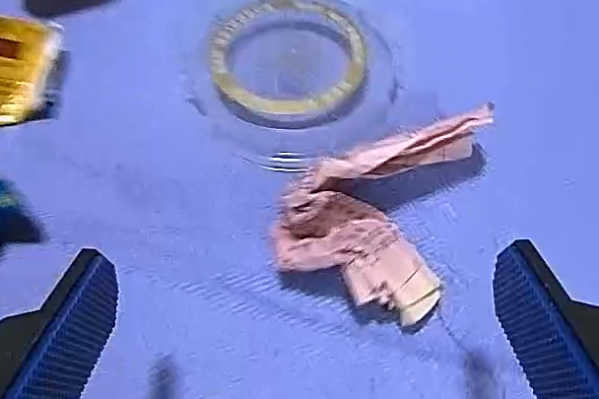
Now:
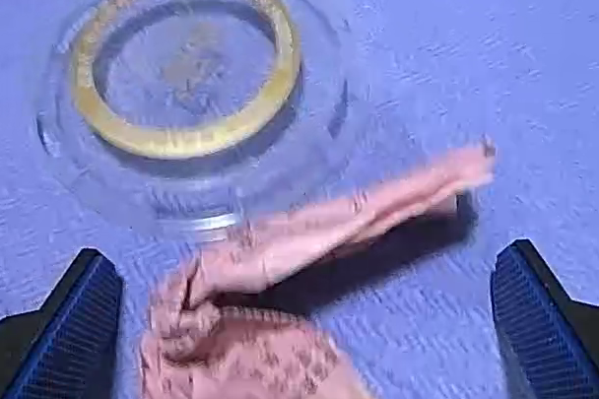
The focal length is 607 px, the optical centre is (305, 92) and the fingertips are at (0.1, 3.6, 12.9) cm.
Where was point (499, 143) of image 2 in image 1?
[499, 117]
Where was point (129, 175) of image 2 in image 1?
[256, 129]
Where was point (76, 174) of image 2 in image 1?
[216, 129]
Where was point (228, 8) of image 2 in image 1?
[313, 27]
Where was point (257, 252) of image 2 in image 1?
[352, 158]
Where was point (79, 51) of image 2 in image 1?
[213, 50]
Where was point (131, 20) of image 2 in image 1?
[248, 32]
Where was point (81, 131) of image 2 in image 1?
[218, 102]
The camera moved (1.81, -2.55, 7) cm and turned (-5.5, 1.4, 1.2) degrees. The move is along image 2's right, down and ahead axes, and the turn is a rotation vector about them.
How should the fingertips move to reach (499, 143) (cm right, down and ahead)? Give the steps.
Match in image 1: (499, 117)
Lens distortion: small
With the camera's turn undone = (499, 117) rotated by (5.5, -1.4, -1.2) degrees = (483, 55)
Disparity in y = 55 − 143 = -88 px
Pixels from centre = 55 − 92 = -37 px
Depth = (focal length × move down − pixels from centre × move ahead) ÷ disparity = (607 × (-2.55) − (-37) × 7) ÷ (-88) = (-1547.85 − (-259)) ÷ (-88) = -1288.85 ÷ (-88) = 14.6 cm
Right of the camera ≈ 4.9 cm
Down from the camera ≈ 1.3 cm
From the fingertips = (right, down, depth) − fingertips = (4.9, 1.3, 14.6) − (0.1, 3.6, 12.9) = (4.8, -2.3, 1.7) cm
Would the fingertips close on that exact spot? no
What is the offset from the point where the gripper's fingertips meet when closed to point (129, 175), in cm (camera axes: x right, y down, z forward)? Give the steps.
Match in image 1: (256, 129)
Lens distortion: small
With the camera's turn undone = (256, 129) rotated by (5.5, -1.4, -1.2) degrees = (241, 72)
Disparity in x = 241 − 129 = 112 px
Pixels from centre = 241 − 305 = -64 px
Depth = (focal length × move right − pixels from centre × move ahead) ÷ disparity = (607 × 1.81 − (-64) × 7) ÷ 112 = (1098.67 − (-448)) ÷ 112 = 1546.67 ÷ 112 = 13.8 cm
Right of the camera ≈ -4.1 cm
Down from the camera ≈ 2.0 cm
From the fingertips = (right, down, depth) − fingertips = (-4.1, 2.0, 13.8) − (0.1, 3.6, 12.9) = (-4.2, -1.6, 0.9) cm
Would the fingertips close on that exact spot? maybe
